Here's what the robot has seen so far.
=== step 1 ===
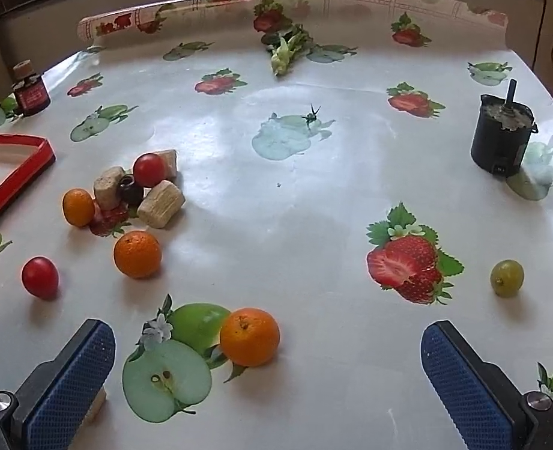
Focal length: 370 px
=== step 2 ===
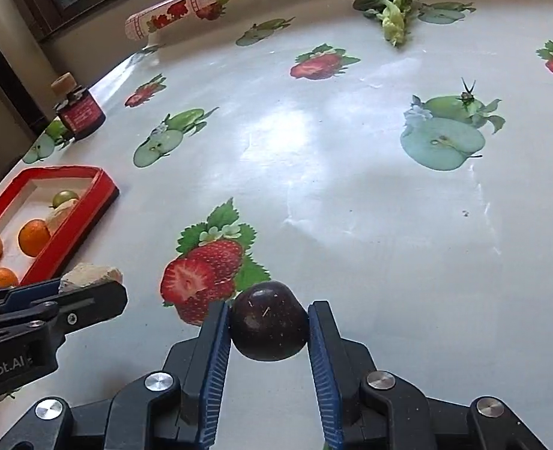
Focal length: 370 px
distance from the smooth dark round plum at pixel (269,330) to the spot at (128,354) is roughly 5 inches
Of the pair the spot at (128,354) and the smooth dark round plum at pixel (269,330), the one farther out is the spot at (128,354).
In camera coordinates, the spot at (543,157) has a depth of 8 inches.
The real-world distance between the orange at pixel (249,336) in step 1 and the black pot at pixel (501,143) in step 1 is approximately 11 inches.
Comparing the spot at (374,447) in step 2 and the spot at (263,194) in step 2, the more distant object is the spot at (263,194) in step 2.
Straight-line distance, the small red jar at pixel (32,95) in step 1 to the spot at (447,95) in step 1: 25 inches.
